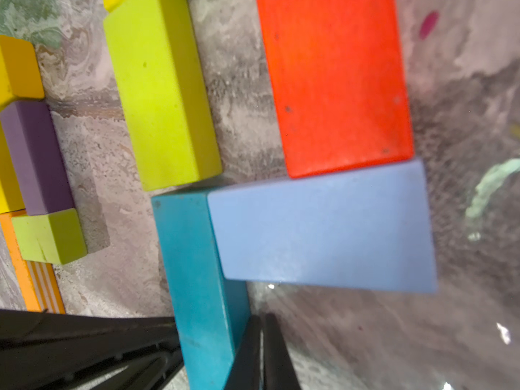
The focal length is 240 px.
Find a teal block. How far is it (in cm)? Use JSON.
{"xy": [202, 278], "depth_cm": 8.9}
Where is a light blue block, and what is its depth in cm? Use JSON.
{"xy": [321, 232], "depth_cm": 6.4}
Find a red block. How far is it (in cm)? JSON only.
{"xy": [336, 75], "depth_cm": 5.5}
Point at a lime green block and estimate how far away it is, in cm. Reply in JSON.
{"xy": [160, 90], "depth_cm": 8.1}
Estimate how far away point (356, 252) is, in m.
0.06
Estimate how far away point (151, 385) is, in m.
0.10
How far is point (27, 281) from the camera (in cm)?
18.1
